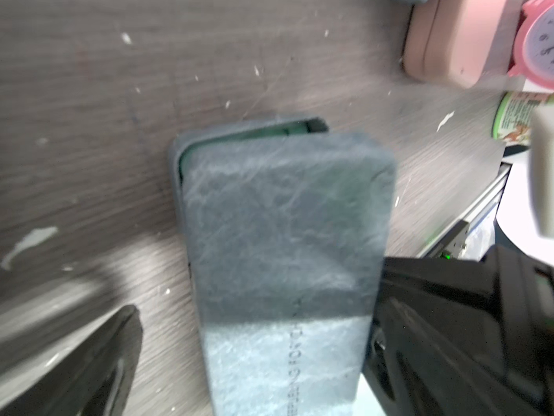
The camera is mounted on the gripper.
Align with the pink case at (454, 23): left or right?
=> right
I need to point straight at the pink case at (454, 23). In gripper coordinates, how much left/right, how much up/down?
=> right by 112 millimeters; up by 91 millimeters
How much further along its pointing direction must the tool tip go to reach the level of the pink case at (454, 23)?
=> 108 millimeters
